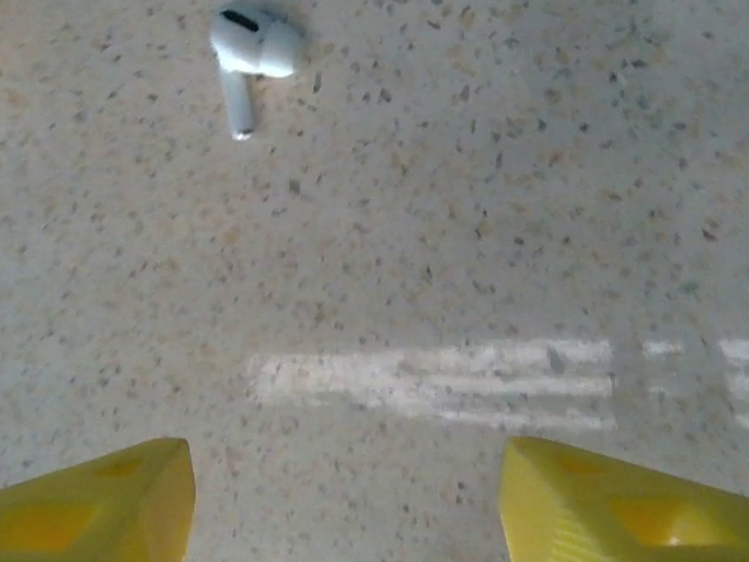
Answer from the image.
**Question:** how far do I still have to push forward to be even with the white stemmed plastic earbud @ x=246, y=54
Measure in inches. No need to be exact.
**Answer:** 3 in

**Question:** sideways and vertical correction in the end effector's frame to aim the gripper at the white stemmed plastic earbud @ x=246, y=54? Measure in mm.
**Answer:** Left by 23 mm, then up by 52 mm

